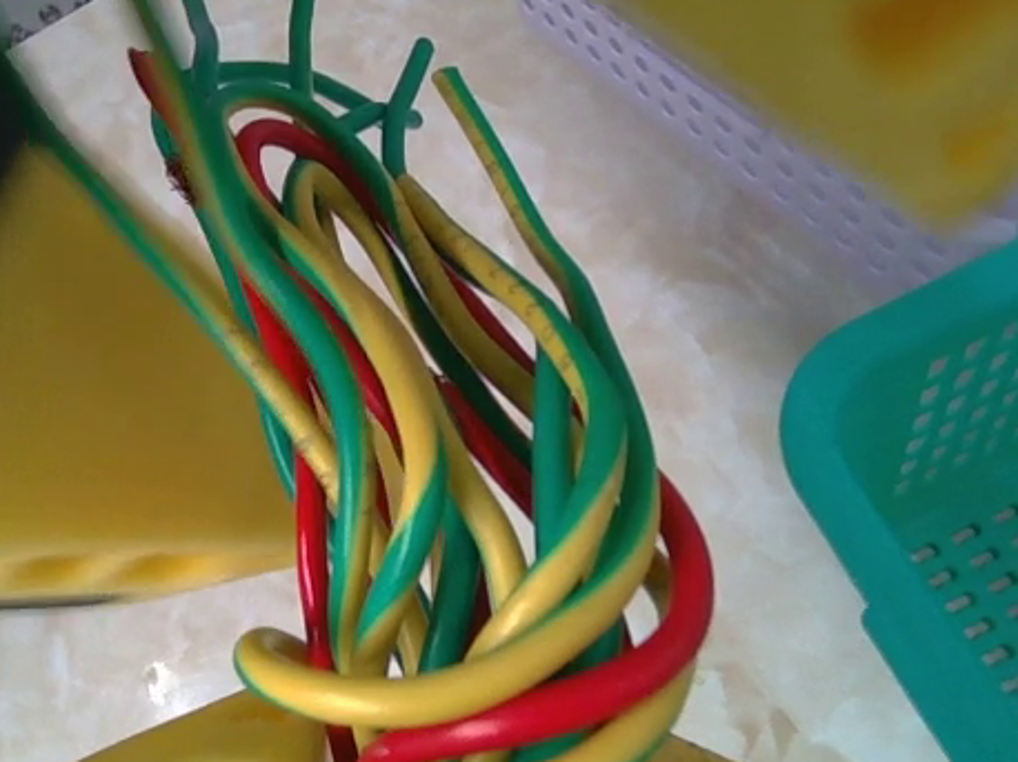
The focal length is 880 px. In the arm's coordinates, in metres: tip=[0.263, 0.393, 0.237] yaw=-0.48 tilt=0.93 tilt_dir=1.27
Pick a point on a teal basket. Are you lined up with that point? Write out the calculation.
Teal basket: at (947, 423)
Going straight down, the gripper lands at: (408, 717)
Gap right in the picture ≈ 0.125 m
Gap up in the picture ≈ 0.093 m
Picture right, in the arm's axes = (cos(yaw), sin(yaw)) = (cos(-0.48), sin(-0.48)) = (0.887, -0.462)
Picture up, in the arm's axes = (-sin(yaw), cos(yaw)) = (0.462, 0.887)
Move = gap right × picture right + gap up × picture up = 0.125 × (0.887, -0.462) + 0.093 × (0.462, 0.887) = (0.154, 0.025) m
Goal = tip + move = (0.263, 0.393) + (0.154, 0.025) = (0.417, 0.418) m
Length of the move = √(0.154² + 0.025²) = 0.156 m
Lined up (within 0.02 m)? 0.156 ≥ 0.02, so no
